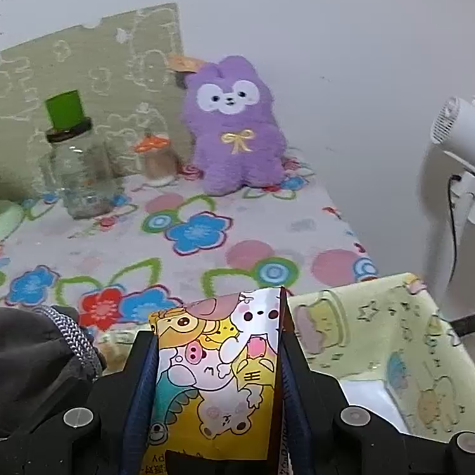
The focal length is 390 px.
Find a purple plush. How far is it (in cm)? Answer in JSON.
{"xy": [227, 103], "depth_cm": 53.1}
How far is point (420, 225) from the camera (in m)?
0.794
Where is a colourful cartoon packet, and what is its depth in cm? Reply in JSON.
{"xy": [216, 460], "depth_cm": 8.6}
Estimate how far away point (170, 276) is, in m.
0.416
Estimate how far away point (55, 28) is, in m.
0.531
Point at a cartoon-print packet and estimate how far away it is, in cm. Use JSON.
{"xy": [216, 346], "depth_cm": 10.9}
